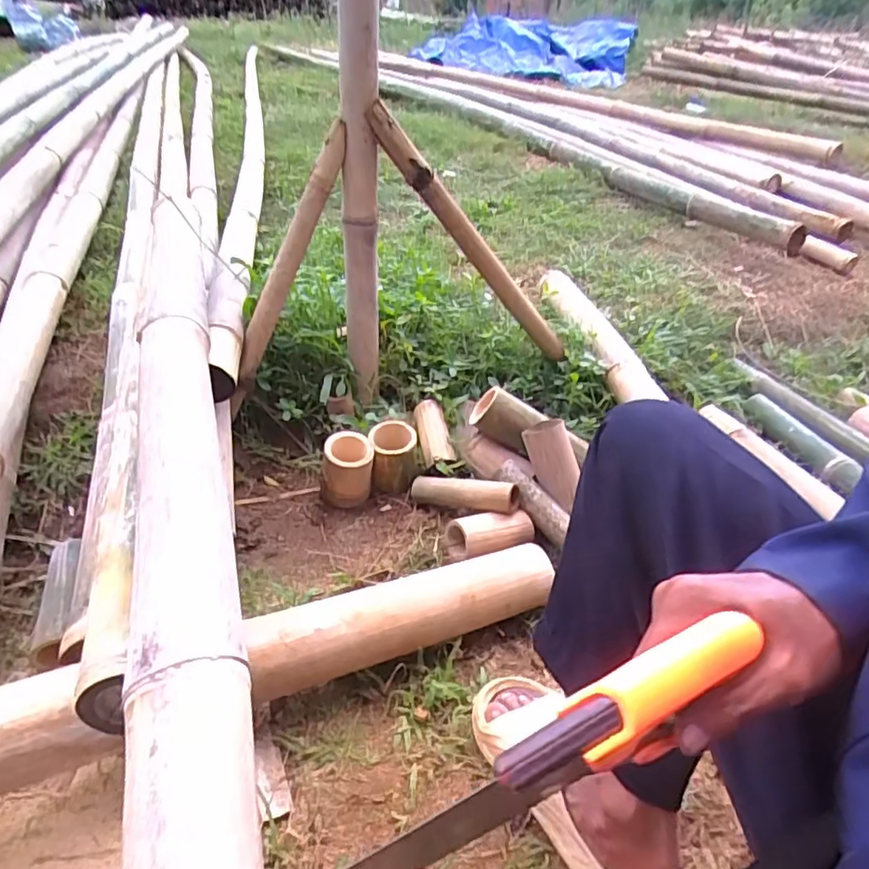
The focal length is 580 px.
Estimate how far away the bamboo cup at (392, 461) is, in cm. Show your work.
Edge pixels: (390, 420), (397, 495)
True size ≈ 12.9 cm
Size in the image = √((397 - 390)² + (495 - 420)²) = 75 px
Depth = focal length · true size / size in the image = 580 · 12.9 / 75 = 99.8 cm
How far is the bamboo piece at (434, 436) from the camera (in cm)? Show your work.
Edge pixels: (423, 400), (441, 461)
True size ≈ 11.5 cm
Size in the image = √((441 - 423)² + (461 - 400)²) = 64 px
Depth = focal length · true size / size in the image = 580 · 11.5 / 64 = 104.2 cm
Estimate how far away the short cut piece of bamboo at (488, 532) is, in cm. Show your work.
Edge pixels: (442, 543), (532, 521)
True size ≈ 14.1 cm
Size in the image = √((532 - 442)² + (543 - 521)²) = 93 px
Depth = focal length · true size / size in the image = 580 · 14.1 / 93 = 87.9 cm
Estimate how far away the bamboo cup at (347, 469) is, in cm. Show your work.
Edge pixels: (350, 430), (344, 508)
True size ≈ 12.8 cm
Size in the image = √((350 - 344)² + (508 - 430)²) = 78 px
Depth = focal length · true size / size in the image = 580 · 12.8 / 78 = 95.2 cm
